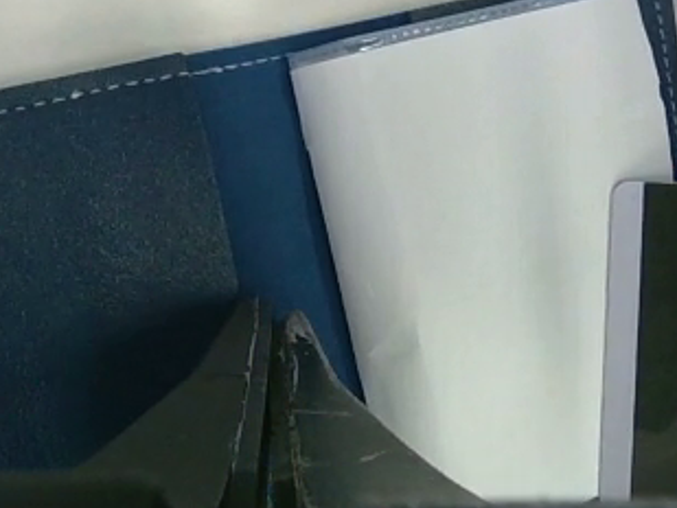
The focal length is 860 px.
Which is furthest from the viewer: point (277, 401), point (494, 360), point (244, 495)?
point (494, 360)

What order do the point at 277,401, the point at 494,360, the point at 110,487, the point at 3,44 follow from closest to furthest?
1. the point at 110,487
2. the point at 277,401
3. the point at 3,44
4. the point at 494,360

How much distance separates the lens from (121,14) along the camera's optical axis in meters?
0.142

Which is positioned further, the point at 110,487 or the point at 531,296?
the point at 531,296

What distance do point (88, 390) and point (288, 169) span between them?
0.165 ft

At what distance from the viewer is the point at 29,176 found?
0.133m

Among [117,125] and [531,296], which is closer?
[117,125]

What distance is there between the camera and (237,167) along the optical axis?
146 mm

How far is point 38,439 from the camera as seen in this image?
0.446 ft

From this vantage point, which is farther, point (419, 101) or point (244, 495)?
point (419, 101)

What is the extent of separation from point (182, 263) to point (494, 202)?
2.21 inches

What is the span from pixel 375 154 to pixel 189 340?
0.147 ft

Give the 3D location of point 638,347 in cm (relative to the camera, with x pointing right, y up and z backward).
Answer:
(5.5, -1.7, -16.5)

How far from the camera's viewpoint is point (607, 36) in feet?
0.526

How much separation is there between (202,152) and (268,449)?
65 mm

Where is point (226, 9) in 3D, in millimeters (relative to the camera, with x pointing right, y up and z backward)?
(-20, 43, -149)

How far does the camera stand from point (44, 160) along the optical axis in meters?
0.134

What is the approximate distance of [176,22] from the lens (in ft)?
0.478

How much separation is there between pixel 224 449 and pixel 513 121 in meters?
0.092

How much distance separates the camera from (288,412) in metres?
0.097

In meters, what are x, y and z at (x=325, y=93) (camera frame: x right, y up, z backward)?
(-0.002, 0.027, -0.146)

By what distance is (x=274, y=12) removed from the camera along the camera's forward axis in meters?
0.153
